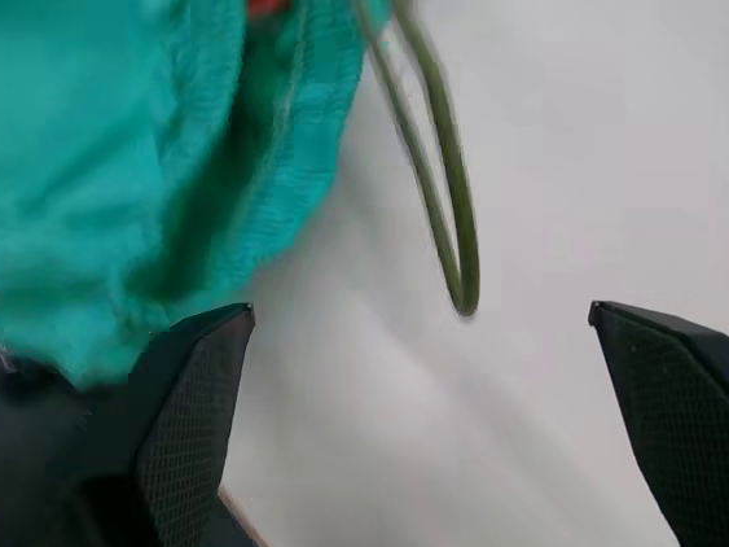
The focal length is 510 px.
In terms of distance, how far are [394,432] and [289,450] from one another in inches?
1.48

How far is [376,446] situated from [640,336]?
0.378 feet

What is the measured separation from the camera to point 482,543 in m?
0.178

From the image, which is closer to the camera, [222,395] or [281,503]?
[222,395]

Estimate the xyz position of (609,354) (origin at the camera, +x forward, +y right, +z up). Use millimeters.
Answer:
(98, 47, -16)

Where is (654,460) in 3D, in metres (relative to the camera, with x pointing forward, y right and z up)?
(0.081, 0.046, -0.030)

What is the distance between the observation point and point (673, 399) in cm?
7.6

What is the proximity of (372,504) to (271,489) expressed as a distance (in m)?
0.035

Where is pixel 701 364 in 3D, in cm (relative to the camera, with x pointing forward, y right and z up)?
(7.1, 4.7, -1.3)

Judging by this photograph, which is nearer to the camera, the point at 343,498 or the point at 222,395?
the point at 222,395

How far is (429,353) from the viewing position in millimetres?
192

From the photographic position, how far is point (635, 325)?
0.288 ft

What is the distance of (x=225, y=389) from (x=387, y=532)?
114 millimetres

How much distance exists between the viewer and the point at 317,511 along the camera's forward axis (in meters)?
0.171

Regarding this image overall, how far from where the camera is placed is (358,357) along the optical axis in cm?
18.6

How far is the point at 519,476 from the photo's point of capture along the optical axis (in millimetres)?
185

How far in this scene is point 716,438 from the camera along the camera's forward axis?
66mm

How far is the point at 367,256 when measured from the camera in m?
0.190

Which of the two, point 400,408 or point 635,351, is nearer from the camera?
point 635,351

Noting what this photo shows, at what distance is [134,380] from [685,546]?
0.266 ft

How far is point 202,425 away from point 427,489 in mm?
127
